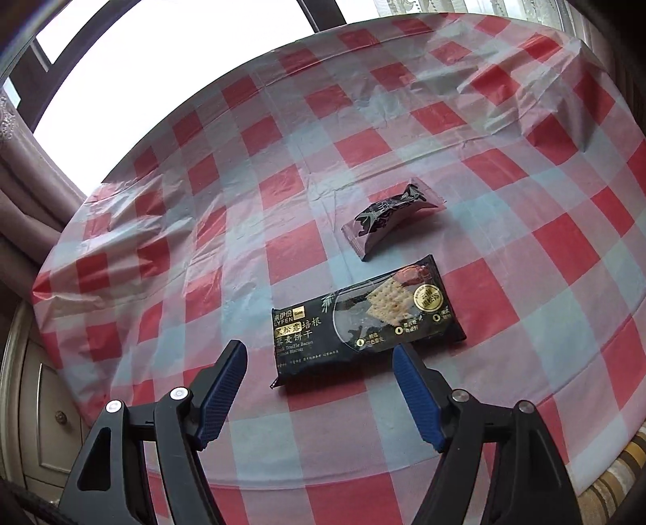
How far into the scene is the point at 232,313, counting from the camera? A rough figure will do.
22 cm.
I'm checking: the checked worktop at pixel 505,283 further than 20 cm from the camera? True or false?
False.
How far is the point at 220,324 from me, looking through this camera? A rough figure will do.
22 cm.
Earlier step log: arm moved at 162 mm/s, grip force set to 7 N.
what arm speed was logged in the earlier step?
162 mm/s
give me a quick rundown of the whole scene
A table with a checked cover has two wrapped snack packets on it, a longer black one and a smaller pinkish one with dark markings. Two black gripper jaws with blue pads reach in from the bottom. Behind are a bright window and curtains, with a pale cabinet at lower left.
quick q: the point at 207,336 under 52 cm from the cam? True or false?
True.
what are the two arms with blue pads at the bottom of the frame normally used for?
They're gripper jaws, used for grasping and holding objects.
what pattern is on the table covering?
red, white and pale blue checks
